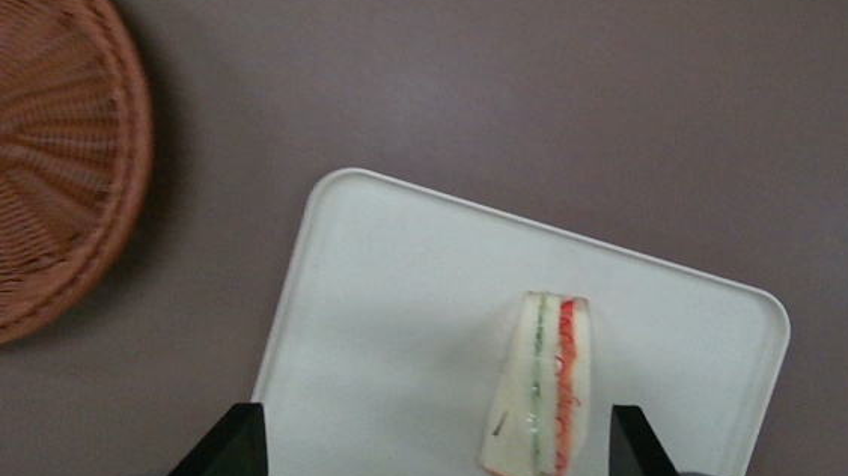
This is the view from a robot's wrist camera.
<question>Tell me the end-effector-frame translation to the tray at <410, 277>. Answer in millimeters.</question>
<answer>left: 44 millimeters, down: 33 millimeters, forward: 278 millimeters</answer>
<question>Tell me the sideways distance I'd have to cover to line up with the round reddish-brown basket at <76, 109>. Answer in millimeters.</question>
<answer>left: 278 millimeters</answer>
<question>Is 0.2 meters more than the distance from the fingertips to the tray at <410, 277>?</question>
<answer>no</answer>
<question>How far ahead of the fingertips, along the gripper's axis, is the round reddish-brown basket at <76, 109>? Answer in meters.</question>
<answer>0.269 meters</answer>
